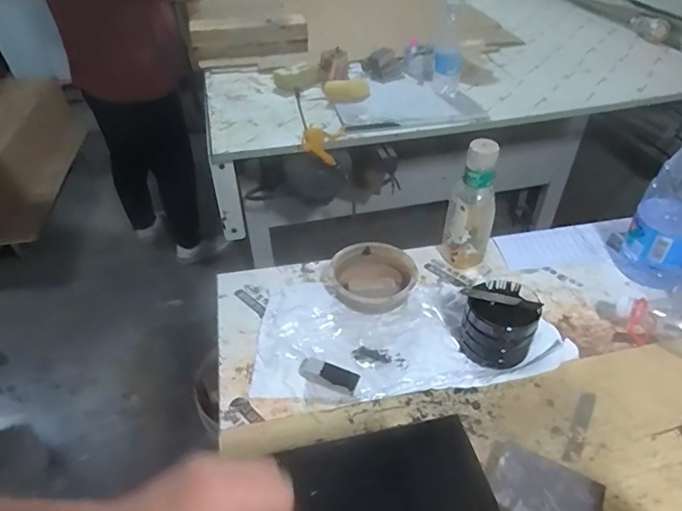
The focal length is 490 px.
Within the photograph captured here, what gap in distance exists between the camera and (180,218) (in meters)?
2.212

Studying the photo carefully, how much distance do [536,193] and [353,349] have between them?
1661mm

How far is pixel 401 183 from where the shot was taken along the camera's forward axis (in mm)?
1772

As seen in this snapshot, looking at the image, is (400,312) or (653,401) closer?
(653,401)

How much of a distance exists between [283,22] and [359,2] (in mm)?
447

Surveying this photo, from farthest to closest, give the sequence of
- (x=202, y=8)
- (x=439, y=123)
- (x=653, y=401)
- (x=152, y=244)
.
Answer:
(x=152, y=244)
(x=202, y=8)
(x=439, y=123)
(x=653, y=401)

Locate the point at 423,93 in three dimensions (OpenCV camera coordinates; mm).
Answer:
(215, -423, 1273)

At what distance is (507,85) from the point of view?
133.9 cm

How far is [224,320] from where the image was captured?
28.42 inches

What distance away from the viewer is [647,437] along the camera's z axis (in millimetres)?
554

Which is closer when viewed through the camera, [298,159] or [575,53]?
[298,159]

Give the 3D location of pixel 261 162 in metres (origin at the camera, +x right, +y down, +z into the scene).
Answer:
(-0.239, -0.281, 1.476)

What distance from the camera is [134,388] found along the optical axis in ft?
5.585

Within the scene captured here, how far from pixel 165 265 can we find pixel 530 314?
1937 mm

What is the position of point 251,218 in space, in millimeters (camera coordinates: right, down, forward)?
(-317, -130, 1732)

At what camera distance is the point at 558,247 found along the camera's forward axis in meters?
0.838

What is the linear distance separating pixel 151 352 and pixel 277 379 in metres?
1.328

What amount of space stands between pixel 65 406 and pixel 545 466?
1728mm

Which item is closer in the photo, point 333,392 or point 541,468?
point 541,468

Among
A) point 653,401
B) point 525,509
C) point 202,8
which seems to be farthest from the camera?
point 202,8

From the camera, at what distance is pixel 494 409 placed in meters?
0.583

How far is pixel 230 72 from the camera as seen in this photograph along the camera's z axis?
4.619 ft

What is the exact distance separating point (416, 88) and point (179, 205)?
1341 mm
